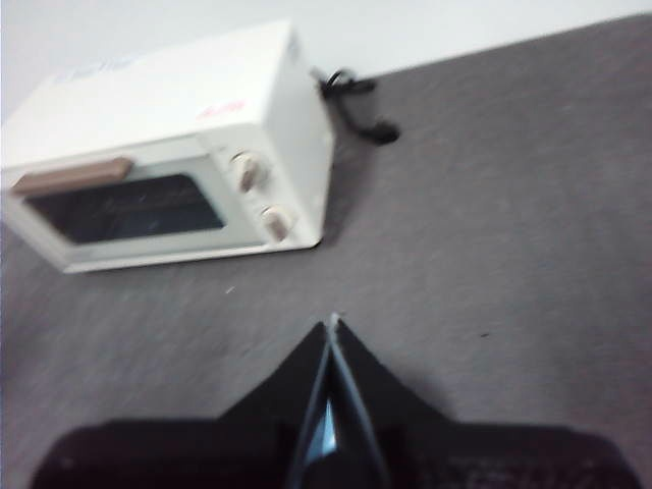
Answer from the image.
The distance from the camera to pixel (x=494, y=308) is 45.0 cm.
Between pixel (x=72, y=264) and pixel (x=128, y=381), the one that comes first in depth is pixel (x=128, y=381).
The distance from pixel (x=494, y=308) to pixel (x=128, y=381) is 39.6 cm.
Taking depth into account, pixel (x=72, y=264) and pixel (x=369, y=343) are 41.2 cm apart.
Relative to the camera, pixel (x=304, y=313) sits at a depth of 50.5 cm.
In camera coordinates, pixel (x=318, y=52) has a depth of 76.6 cm.
Between pixel (x=151, y=153) and pixel (x=318, y=52), the distance is 42.8 cm.
Along the camera's viewing axis, pixel (x=369, y=343) is 46.0 cm out.
